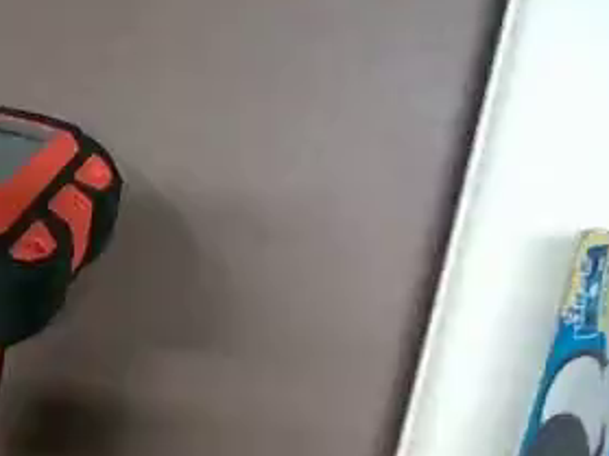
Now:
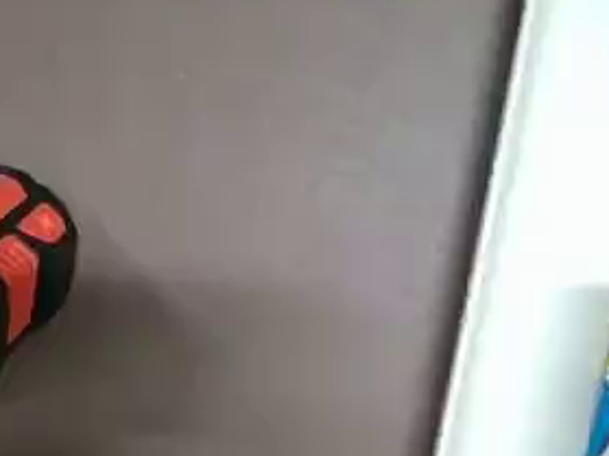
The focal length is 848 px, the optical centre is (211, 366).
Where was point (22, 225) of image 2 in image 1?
[78, 175]
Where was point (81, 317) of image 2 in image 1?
[122, 252]
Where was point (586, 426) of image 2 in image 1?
[544, 351]
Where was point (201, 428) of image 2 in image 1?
[221, 348]
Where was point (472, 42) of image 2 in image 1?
[463, 22]
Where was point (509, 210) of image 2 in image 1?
[488, 169]
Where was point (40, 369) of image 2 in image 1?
[85, 295]
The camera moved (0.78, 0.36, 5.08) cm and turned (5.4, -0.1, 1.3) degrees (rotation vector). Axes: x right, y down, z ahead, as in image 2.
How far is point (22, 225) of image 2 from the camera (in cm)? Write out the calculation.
Match in image 1: (78, 175)
Lens distortion: small
Corrected for the turn = (78, 175) rotated by (-5.4, 0.1, -1.3) degrees = (78, 260)
Parallax in x = 78 − 22 = 56 px
Pixels from centre = 78 − 211 = -133 px
Depth = (focal length × move right − pixels from centre × move ahead) / parallax = (848 × 0.78 − (-133) × 5.08) / 56 = (661.44 − (-675.64)) / 56 = 1337.08 / 56 = 23.9 cm
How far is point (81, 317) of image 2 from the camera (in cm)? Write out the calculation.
Match in image 1: (122, 252)
Lens distortion: small
Corrected for the turn = (122, 252) rotated by (-5.4, 0.1, -1.3) degrees = (123, 335)
Parallax in x = 123 − 81 = 42 px
Pixels from centre = 123 − 211 = -88 px
Depth = (focal length × move right − pixels from centre × move ahead) / parallax = (848 × 0.78 − (-88) × 5.08) / 42 = (661.44 − (-447.04)) / 42 = 1108.48 / 42 = 26.4 cm
